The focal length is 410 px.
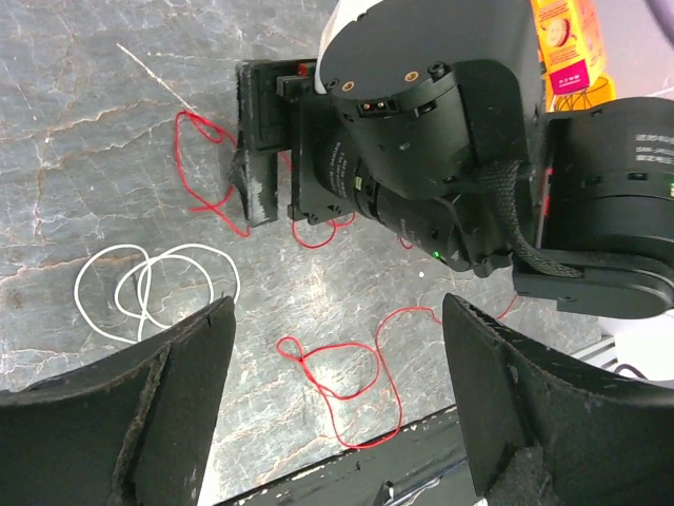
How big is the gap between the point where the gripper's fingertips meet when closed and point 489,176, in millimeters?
74

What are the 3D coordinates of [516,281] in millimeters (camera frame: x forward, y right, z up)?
(172, 72, -12)

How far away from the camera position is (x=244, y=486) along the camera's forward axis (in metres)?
0.31

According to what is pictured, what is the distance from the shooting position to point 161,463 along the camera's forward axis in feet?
0.29

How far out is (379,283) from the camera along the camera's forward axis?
41.5 centimetres

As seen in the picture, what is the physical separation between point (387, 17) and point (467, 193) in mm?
70

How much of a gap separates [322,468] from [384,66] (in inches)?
12.93

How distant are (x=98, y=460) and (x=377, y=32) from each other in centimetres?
13.8

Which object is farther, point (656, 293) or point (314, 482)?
point (314, 482)

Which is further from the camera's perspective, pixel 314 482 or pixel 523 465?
pixel 314 482

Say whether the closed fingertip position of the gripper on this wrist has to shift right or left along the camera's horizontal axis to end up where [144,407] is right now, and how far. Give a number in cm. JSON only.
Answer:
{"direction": "left", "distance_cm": 3.7}

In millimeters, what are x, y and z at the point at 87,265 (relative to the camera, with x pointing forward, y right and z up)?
(261, -163, -7)

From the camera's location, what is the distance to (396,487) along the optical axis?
15.60 inches

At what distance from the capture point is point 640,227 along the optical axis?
0.14 metres

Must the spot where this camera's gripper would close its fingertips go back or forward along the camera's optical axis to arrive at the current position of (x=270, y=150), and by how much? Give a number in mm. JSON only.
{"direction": "forward", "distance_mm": 91}

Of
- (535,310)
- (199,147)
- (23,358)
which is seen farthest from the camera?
(535,310)

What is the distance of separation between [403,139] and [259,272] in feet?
0.73

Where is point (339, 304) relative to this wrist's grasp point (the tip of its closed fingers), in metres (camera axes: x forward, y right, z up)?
(0.231, -0.001, -0.027)

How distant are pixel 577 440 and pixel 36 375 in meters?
0.28

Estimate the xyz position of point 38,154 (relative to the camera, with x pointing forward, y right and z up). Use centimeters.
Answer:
(25.2, -18.8, 6.1)

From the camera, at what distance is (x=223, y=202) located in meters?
0.32

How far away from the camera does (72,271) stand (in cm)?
25.6

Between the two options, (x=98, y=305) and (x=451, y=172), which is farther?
(x=98, y=305)

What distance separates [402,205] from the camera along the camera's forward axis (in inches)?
7.75

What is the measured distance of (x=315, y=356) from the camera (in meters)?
0.36

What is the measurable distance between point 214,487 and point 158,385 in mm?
254

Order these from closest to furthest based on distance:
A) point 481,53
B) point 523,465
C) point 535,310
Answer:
point 523,465 < point 481,53 < point 535,310
